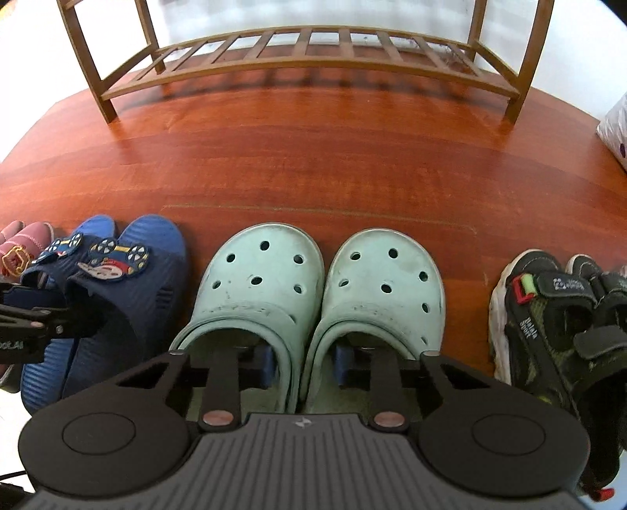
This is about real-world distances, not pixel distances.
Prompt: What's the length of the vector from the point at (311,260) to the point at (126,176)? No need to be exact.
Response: 268 millimeters

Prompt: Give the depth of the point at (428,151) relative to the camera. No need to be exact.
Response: 283 millimeters

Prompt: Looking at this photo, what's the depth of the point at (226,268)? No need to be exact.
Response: 159 millimeters

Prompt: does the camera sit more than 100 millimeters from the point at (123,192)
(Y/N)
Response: Y

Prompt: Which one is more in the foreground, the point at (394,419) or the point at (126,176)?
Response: the point at (394,419)

